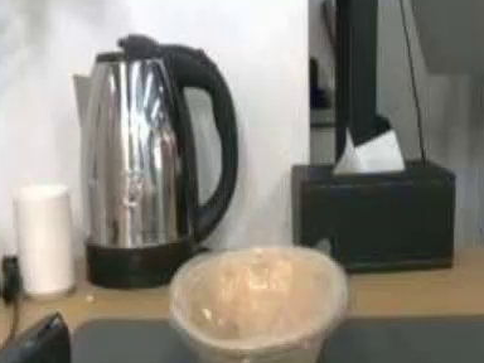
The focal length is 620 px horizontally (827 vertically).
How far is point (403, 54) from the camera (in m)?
2.77
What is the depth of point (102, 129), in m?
0.75
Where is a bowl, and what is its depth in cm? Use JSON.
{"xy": [256, 313], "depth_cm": 57.7}
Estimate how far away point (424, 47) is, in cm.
210.1
